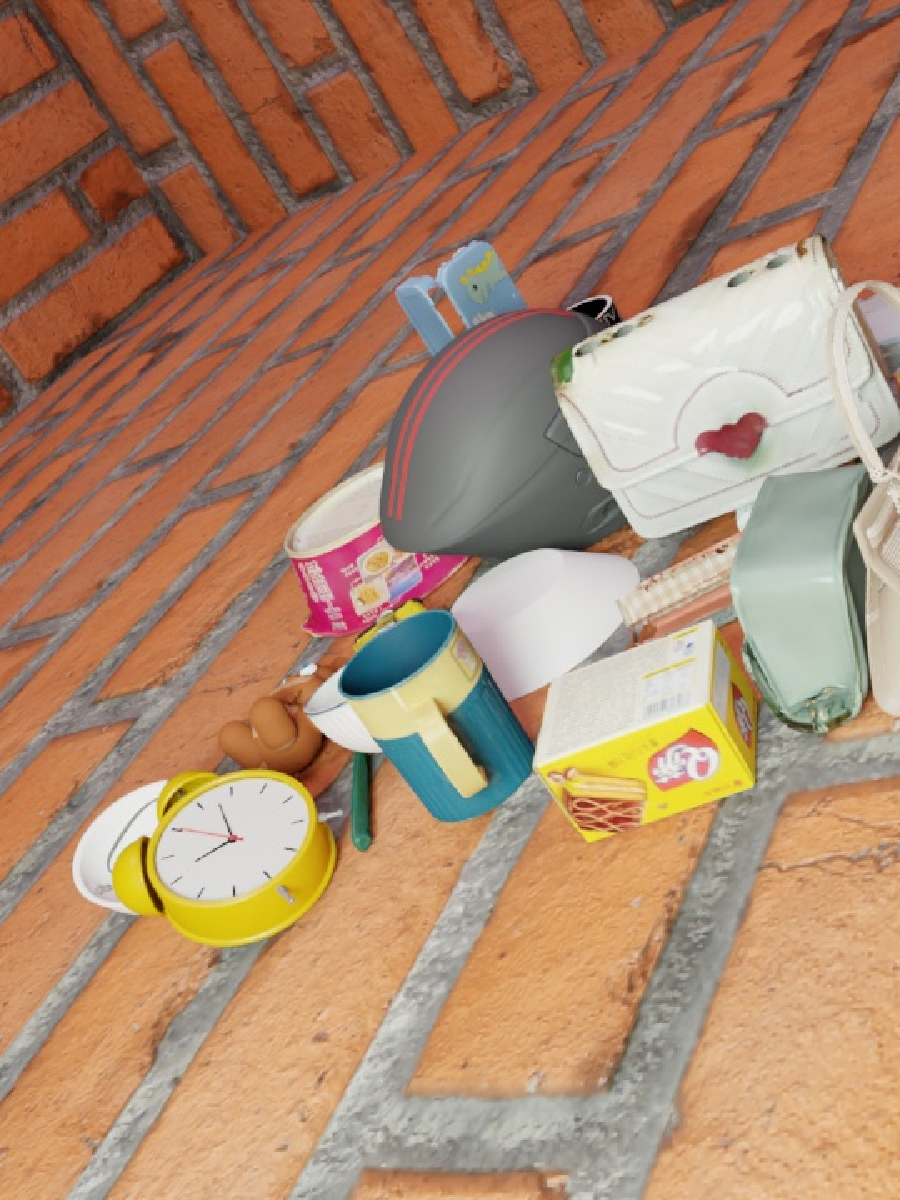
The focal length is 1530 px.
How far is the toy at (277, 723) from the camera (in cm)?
111.6
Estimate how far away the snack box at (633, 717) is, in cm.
84.2
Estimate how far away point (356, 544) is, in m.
1.263
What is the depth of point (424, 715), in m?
0.877
